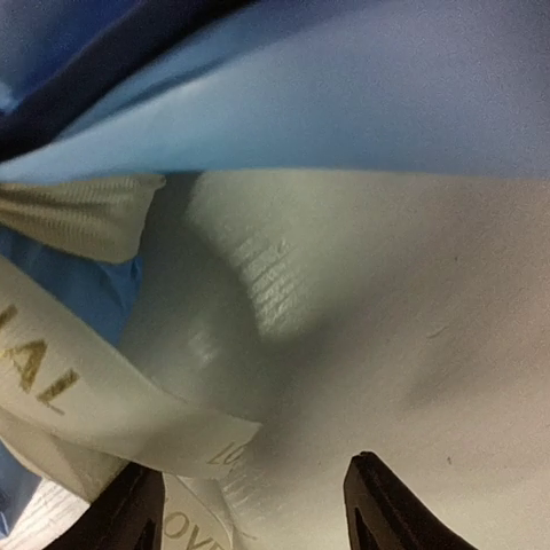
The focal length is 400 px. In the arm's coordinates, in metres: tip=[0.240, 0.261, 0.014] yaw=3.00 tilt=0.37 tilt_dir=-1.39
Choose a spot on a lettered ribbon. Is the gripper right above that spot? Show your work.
Lettered ribbon: at (21, 361)
Going straight down, the gripper lands at: (267, 439)
Error right in the image ≈ -0.035 m
Error up in the image ≈ 0.041 m
Image right, in the arm's axes = (cos(yaw), sin(yaw)) = (cos(3.00), sin(3.00)) = (-0.990, 0.141)
Image up, in the arm's axes = (-sin(yaw), cos(yaw)) = (-0.141, -0.990)
Move = error right · image right + error up · image up = -0.035 · (-0.990, 0.141) + 0.041 · (-0.141, -0.990) = (0.029, -0.046) m
Goal = tip + move = (0.240, 0.261) + (0.029, -0.046) = (0.269, 0.215) m
Distance to move = √(0.029² + (-0.046)²) = 0.054 m
Lined up (within 0.02 m)? 0.054 ≥ 0.02, so no
